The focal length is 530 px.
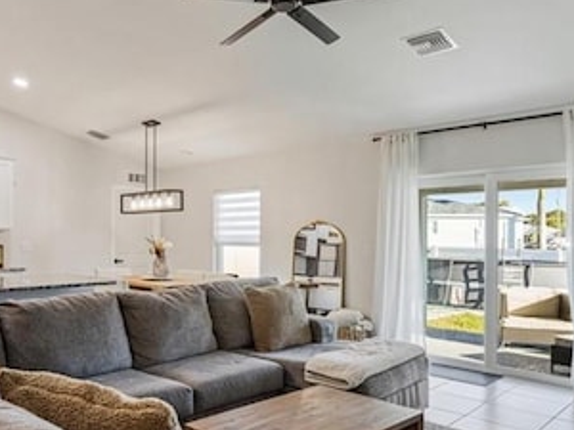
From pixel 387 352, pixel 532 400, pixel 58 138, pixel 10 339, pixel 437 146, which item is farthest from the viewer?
pixel 58 138

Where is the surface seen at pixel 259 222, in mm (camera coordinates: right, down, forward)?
(-418, 114, 6962)

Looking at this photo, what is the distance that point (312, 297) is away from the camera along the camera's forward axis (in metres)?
5.95

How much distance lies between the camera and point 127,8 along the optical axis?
12.5 feet

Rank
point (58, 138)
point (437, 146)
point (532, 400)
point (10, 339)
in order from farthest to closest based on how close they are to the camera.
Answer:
point (58, 138) → point (437, 146) → point (532, 400) → point (10, 339)

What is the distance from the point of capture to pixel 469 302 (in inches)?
219

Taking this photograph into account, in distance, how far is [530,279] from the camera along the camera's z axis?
5.25m

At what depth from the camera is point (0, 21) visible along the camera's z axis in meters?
4.11

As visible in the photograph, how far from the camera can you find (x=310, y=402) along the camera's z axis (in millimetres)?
2735

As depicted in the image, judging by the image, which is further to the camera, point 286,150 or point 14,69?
point 286,150

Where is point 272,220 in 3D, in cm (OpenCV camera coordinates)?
(-24, 9, 681)

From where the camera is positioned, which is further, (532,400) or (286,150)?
(286,150)

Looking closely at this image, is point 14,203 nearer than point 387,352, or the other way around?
point 387,352

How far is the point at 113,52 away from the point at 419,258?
142 inches

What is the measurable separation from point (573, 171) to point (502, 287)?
1210 millimetres

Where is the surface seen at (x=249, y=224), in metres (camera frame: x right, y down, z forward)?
(-0.56, 0.14, 7.11)

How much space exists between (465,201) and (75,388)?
4918mm

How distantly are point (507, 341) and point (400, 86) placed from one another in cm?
260

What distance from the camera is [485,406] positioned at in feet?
14.3

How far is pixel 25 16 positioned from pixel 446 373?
4917 millimetres

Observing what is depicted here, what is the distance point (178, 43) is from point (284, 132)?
211 centimetres

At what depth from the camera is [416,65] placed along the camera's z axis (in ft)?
14.5

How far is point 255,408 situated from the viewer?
261 cm
